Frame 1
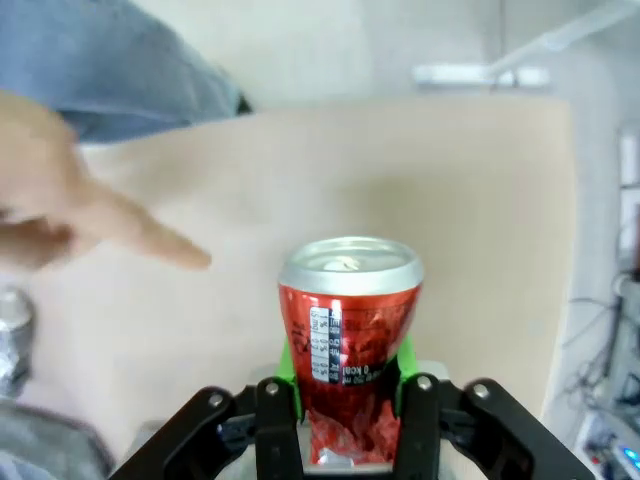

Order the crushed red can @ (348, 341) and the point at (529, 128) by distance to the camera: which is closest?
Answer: It's the crushed red can @ (348, 341).
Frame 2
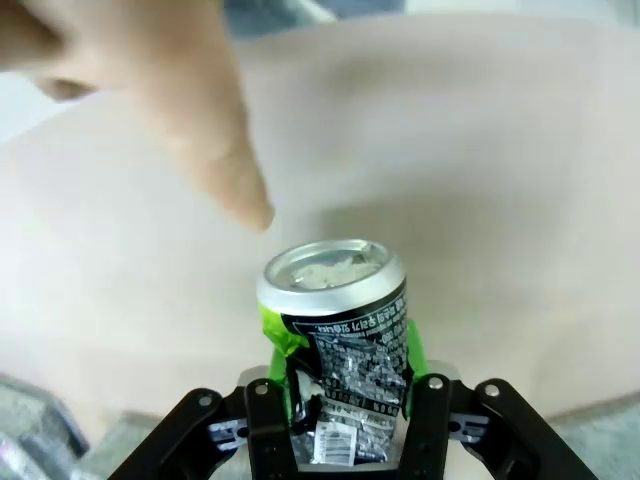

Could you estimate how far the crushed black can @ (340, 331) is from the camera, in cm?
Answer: Depth: 10.7 centimeters.
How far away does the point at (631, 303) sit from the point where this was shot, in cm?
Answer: The point at (631, 303) sits about 15.9 centimeters away.
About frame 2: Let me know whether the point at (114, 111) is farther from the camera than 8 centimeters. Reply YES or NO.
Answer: YES
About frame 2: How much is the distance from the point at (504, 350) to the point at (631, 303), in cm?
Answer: The distance is about 8.9 centimeters.
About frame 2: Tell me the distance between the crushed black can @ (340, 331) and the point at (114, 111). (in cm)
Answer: Approximately 18.7 centimeters.
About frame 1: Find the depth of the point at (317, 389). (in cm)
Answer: I'd say 11.1 centimeters.
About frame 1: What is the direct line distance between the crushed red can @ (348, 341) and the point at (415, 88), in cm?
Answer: It comes to 107.4 centimeters.
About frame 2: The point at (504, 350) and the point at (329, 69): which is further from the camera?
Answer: the point at (504, 350)
